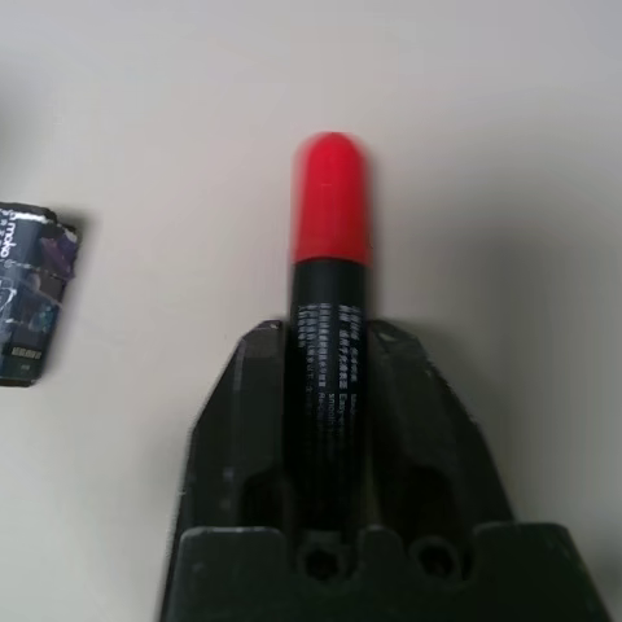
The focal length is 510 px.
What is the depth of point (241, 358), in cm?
10.0
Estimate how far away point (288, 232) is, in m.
0.13
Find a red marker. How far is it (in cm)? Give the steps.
Position in the image: (329, 207)
Edges: (319, 529), (337, 134)
Size in the image = √((337 − 319)² + (529 − 134)²) = 395 px
Physical size ≈ 9.2 cm
Distance from the camera = focal length × physical size / size in the image = 510 × 9.2 / 395 = 11.9 cm
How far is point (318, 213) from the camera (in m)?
0.12
